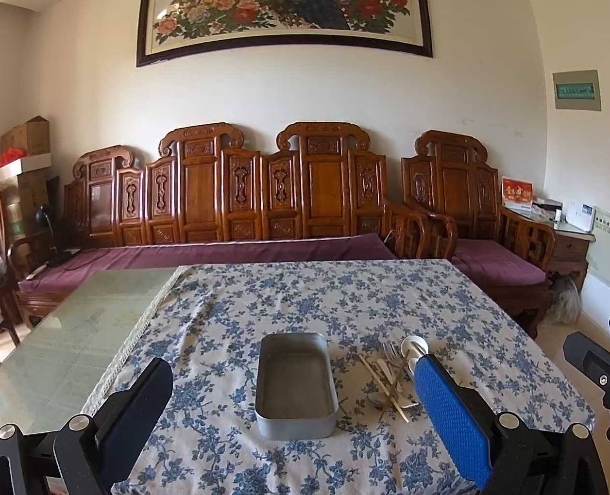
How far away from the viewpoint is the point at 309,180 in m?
1.646

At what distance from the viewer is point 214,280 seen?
89.6cm

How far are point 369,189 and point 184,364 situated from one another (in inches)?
55.21

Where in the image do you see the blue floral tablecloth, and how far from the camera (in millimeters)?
(317, 303), 774 millimeters

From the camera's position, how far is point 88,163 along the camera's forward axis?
1565 mm

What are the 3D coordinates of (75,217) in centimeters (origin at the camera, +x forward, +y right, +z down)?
(160.4, -156.6, -24.7)

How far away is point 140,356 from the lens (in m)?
0.543

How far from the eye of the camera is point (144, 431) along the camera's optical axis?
0.077m

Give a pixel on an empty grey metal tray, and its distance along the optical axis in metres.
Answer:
(296, 388), 0.486 metres

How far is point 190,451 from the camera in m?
0.345

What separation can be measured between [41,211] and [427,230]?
2130 mm

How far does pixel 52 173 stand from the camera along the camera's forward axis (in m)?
1.581

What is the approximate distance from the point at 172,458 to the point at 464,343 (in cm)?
62.6

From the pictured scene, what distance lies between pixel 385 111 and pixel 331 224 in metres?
0.771

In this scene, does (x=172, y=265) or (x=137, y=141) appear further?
(x=137, y=141)

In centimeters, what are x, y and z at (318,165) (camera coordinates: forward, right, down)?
(163.7, 7.7, -46.3)

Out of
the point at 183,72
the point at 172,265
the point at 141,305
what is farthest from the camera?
the point at 183,72

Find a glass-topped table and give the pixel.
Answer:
(65,332)

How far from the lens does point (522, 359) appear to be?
50.7 centimetres

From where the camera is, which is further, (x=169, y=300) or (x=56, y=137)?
(x=56, y=137)
